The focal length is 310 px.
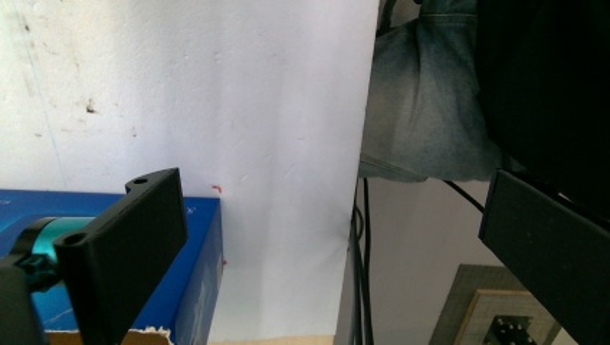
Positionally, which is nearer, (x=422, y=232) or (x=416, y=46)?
(x=416, y=46)

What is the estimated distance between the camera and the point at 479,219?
3.669ft

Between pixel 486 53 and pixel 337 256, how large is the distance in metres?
0.279

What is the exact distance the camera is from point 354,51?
0.920 feet

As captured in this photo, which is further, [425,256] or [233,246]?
[425,256]

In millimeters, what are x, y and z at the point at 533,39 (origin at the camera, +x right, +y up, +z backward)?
(221, 129, -301)

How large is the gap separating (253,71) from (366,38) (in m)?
0.104

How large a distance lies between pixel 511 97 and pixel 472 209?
0.891 meters

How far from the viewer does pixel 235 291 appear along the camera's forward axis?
38.0cm

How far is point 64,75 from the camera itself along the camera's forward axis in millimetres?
273

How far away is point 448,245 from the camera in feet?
3.789

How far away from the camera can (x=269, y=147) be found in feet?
1.019

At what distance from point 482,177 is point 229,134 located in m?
0.340

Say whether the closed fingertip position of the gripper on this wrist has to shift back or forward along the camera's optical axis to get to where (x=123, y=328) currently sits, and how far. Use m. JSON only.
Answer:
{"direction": "back", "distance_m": 0.044}

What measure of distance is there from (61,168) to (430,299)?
4.325 feet

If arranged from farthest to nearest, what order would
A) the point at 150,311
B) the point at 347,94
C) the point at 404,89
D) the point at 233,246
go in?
the point at 404,89 → the point at 233,246 → the point at 347,94 → the point at 150,311

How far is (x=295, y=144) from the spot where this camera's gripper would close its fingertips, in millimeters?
202

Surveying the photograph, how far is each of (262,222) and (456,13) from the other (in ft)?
1.076

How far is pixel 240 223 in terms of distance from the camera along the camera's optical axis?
0.343m

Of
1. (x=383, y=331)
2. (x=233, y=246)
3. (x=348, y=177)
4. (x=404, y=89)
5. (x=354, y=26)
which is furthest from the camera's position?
(x=383, y=331)

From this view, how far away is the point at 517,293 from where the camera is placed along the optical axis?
1.263 metres

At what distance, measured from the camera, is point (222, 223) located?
0.341 m

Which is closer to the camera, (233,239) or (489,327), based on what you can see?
(233,239)

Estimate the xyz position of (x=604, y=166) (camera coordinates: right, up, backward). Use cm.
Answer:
(26.7, 0.6, -27.6)

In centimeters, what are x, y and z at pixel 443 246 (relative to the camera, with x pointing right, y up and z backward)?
(51.4, -27.5, -115.5)

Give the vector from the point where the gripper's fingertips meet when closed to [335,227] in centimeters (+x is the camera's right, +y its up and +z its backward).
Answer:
(2.5, -5.5, -24.0)

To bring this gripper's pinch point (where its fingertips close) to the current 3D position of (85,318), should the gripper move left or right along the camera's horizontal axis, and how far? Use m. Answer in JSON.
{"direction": "left", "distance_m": 0.054}
